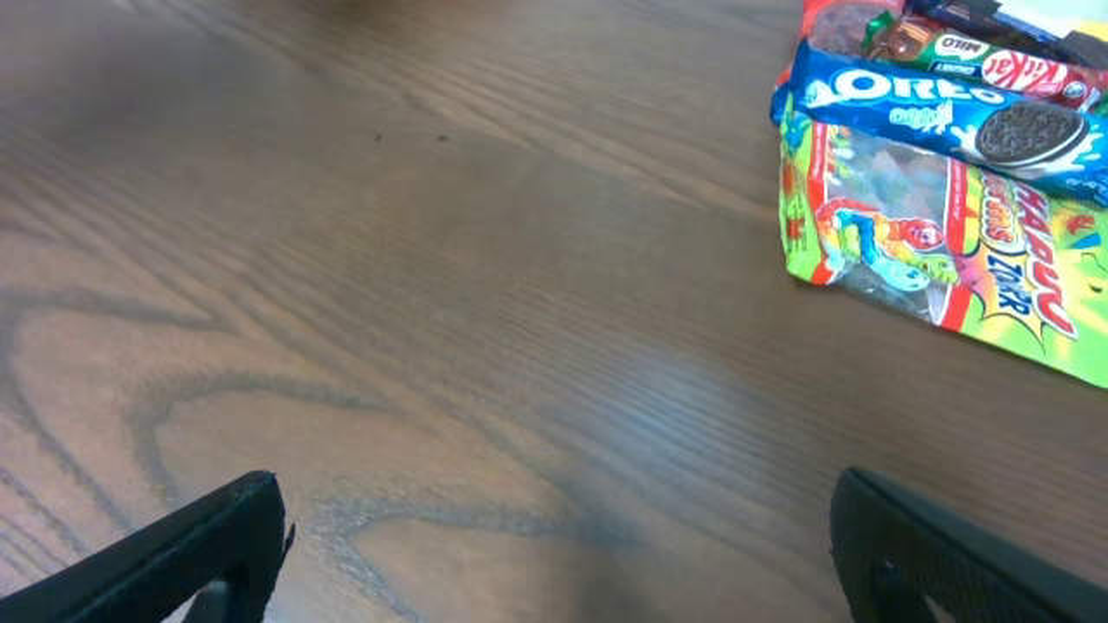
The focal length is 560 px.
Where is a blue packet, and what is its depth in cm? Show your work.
Location: (1029, 139)
Edge pixels: (940, 153), (958, 83)
Apparent size = sqrt((958 - 940)^2 + (153 - 83)^2) = 72 px
Physical size: about 4.1 cm
Depth = focal length * physical size / apparent size = 560 * 4.1 / 72 = 31.9 cm
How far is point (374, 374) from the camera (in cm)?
23.7
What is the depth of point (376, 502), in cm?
20.5
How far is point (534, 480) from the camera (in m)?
0.212
